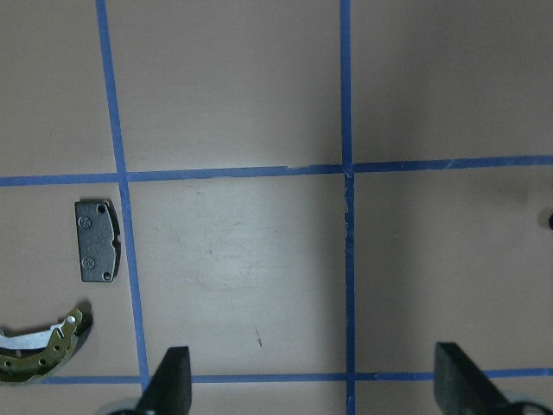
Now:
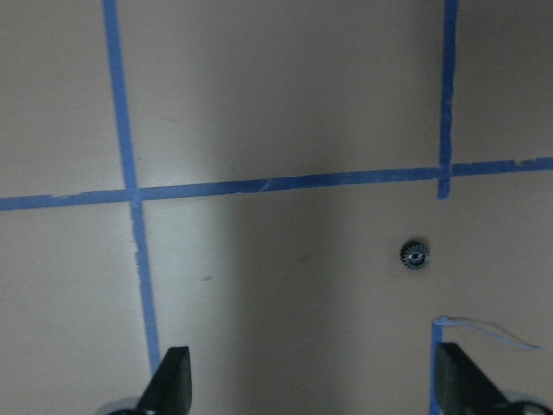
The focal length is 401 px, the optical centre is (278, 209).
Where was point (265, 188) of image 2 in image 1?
[449, 167]
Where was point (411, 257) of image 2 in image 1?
out of view
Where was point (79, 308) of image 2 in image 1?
[295, 254]
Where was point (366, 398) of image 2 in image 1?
[510, 335]
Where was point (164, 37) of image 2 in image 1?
[386, 52]
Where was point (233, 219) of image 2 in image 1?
[421, 189]
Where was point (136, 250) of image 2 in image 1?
[347, 210]
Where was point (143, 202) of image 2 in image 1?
[355, 174]
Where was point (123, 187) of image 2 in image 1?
[341, 162]
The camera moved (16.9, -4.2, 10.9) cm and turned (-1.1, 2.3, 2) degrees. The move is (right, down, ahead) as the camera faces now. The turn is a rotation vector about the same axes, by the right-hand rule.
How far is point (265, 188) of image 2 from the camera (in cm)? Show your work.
In image 1: (449, 167)
Lens distortion: small
With the camera's turn undone = (449, 167) rotated by (1.1, -2.3, -2) degrees = (429, 154)
Disparity in x = 429 - 265 = 164 px
Pixels from centre = 429 - 278 = 151 px
Depth = (focal length * move right - pixels from centre * move ahead) / disparity = (401 * 16.9 - 151 * 10.9) / 164 = (6776.9 - 1645.9) / 164 = 5131 / 164 = 31.3 cm
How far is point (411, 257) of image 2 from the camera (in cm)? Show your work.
In image 1: out of view, so can't triangulate
Depth by eye ~ 32.4 cm
